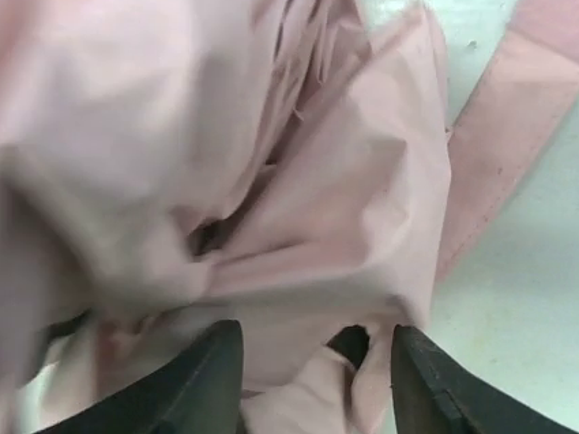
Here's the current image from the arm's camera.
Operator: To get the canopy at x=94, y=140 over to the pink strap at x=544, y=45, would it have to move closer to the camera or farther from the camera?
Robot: farther
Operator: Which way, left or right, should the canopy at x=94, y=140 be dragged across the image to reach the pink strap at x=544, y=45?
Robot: right
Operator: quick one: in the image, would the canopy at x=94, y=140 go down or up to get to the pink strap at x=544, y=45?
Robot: up
